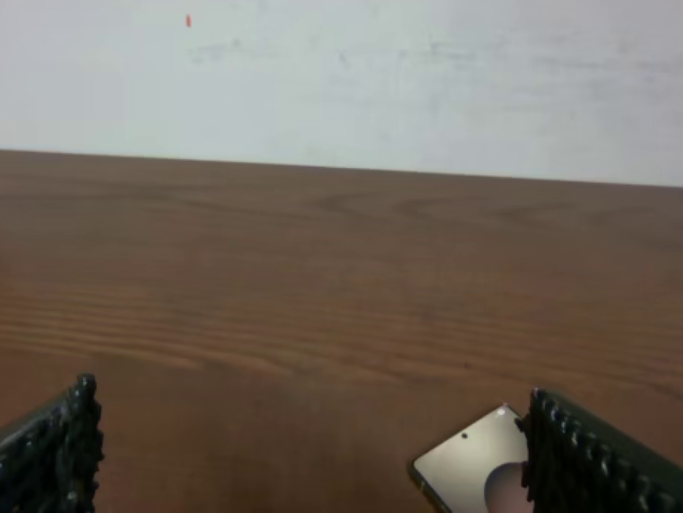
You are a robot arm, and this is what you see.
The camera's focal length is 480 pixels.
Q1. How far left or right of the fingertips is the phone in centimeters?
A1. right by 8

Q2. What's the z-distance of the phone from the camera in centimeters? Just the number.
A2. 25

